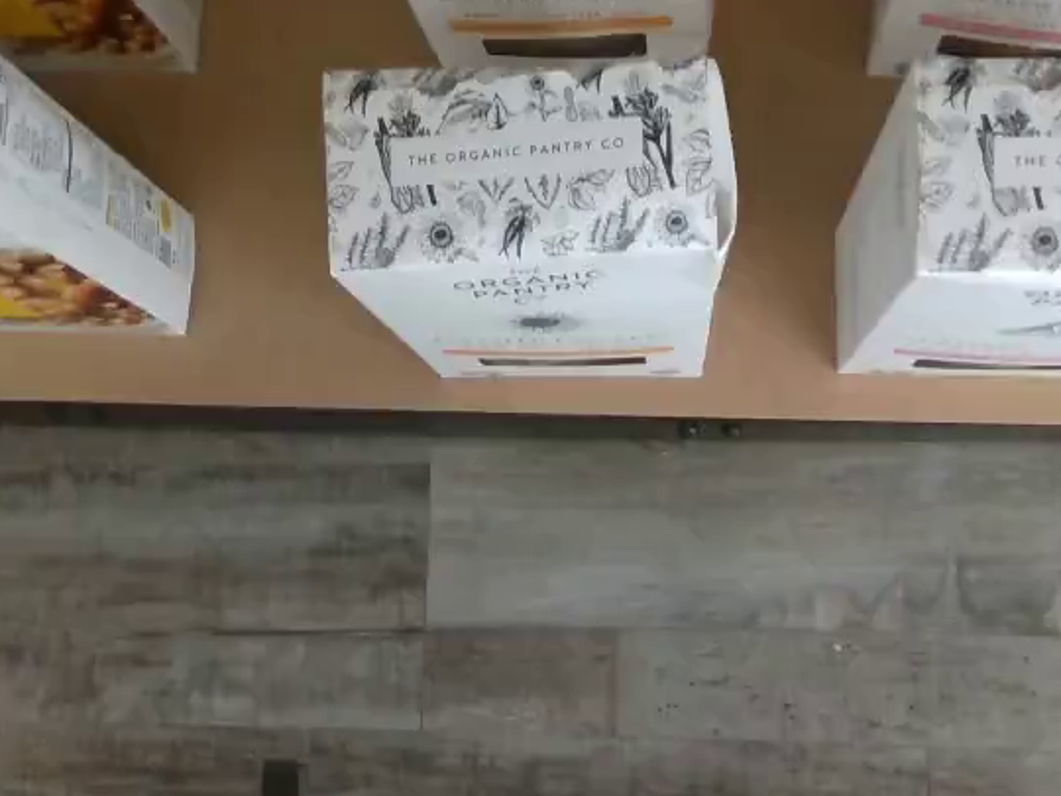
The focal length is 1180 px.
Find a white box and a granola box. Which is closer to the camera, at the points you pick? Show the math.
White box: at (533, 225), depth ≈ 35.5 cm
Granola box: at (476, 20), depth ≈ 48.8 cm
Compare the depths: 35.5 < 48.8
Closer: white box
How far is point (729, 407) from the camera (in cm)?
53.1
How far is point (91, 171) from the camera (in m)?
0.456
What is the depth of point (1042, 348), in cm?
43.7
